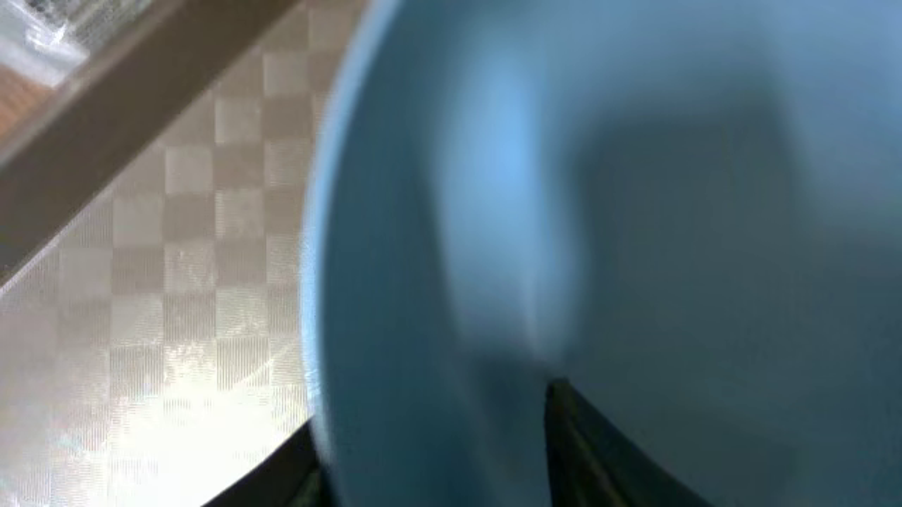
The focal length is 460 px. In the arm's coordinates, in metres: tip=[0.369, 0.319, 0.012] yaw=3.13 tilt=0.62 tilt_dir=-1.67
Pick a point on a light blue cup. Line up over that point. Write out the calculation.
Light blue cup: pixel (678, 127)
Spot straight below the gripper: (445, 418)
Error right in the image ~ 0.059 m
Error up in the image ~ 0.071 m
Image right, in the arm's axes = (cos(yaw), sin(yaw)) = (cos(3.13), sin(3.13)) = (-1.000, 0.012)
Image up, in the arm's axes = (-sin(yaw), cos(yaw)) = (-0.012, -1.000)
Move = error right * image right + error up * image up = 0.059 * (-1.000, 0.012) + 0.071 * (-0.012, -1.000) = (-0.060, -0.070) m
New position = tip + move = (0.369, 0.319) + (-0.060, -0.070) = (0.309, 0.249) m
Distance to move = sqrt((-0.060)**2 + (-0.070)**2) = 0.092 m
Lined up already (within 0.02 m)? 0.092 >= 0.02, so no
